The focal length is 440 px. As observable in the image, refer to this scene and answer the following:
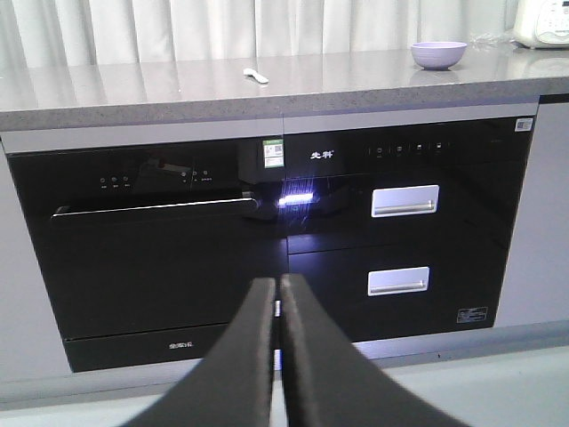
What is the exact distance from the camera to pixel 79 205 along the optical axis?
3.209 feet

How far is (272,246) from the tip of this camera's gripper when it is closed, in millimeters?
965

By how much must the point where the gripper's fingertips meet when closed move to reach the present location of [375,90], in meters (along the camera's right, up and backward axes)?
(0.214, 0.251, -0.812)

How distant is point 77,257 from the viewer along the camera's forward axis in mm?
1025

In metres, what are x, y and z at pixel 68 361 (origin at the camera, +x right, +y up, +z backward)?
(-0.530, -0.430, -1.151)

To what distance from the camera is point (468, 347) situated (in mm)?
1303

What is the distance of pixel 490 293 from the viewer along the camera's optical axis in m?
1.218

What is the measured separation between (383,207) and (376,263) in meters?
0.161

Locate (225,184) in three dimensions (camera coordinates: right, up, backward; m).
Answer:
(-0.110, 0.024, -0.999)

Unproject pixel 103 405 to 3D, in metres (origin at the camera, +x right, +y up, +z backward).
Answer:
(-0.460, -0.567, -1.203)

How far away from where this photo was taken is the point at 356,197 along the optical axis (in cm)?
105.0

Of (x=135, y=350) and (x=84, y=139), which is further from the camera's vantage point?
(x=135, y=350)

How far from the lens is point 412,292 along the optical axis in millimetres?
1190

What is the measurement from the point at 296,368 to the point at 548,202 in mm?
1231

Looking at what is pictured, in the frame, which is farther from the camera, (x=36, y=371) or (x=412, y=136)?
(x=36, y=371)

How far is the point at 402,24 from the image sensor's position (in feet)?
4.908

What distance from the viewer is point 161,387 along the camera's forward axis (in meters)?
1.241

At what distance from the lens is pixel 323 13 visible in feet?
4.788

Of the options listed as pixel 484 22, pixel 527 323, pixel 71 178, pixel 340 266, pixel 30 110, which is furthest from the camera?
pixel 484 22

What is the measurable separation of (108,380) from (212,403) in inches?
51.61

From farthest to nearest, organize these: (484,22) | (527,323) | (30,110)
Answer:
(484,22), (527,323), (30,110)

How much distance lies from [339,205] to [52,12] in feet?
3.637

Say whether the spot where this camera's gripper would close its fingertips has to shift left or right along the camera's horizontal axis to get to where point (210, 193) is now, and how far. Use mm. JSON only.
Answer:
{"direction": "left", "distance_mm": 146}

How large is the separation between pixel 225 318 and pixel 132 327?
236mm

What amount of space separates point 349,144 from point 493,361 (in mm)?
818

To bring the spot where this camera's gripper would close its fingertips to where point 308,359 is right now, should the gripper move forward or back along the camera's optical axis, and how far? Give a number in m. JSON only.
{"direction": "back", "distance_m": 0.043}

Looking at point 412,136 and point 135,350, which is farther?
point 135,350
